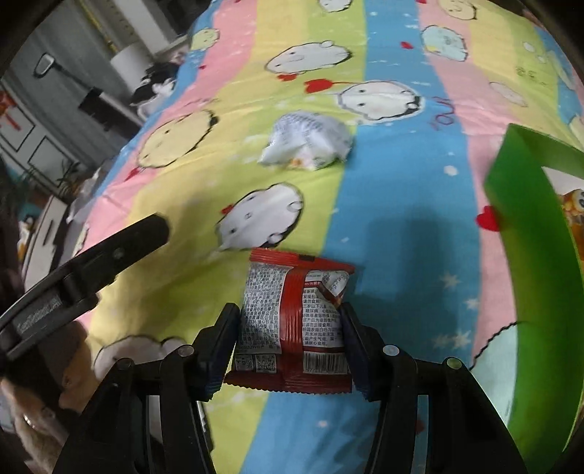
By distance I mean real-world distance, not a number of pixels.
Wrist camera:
**Distance, the spot at (114, 209) to the spot at (330, 345)?**
roughly 31.5 cm

**Distance, the spot at (217, 74) to the spot at (108, 281)?**
roughly 48.5 cm

**Distance, the spot at (227, 164) to the spot at (420, 179)?**
roughly 18.7 cm

**Checking: how far is the spot at (420, 179) from my camera right now?**
roughly 15.4 cm

